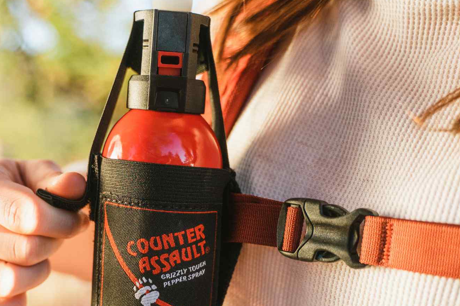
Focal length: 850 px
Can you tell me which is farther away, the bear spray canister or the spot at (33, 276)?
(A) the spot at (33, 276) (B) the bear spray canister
A
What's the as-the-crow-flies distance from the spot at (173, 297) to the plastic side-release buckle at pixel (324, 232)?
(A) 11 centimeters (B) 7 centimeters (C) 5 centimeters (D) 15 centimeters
B
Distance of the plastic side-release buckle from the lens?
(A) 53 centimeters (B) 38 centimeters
B
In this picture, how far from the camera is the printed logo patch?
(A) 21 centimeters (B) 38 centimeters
B
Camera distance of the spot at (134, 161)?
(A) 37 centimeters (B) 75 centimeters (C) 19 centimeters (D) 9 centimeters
A
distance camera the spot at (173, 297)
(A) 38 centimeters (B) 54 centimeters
A
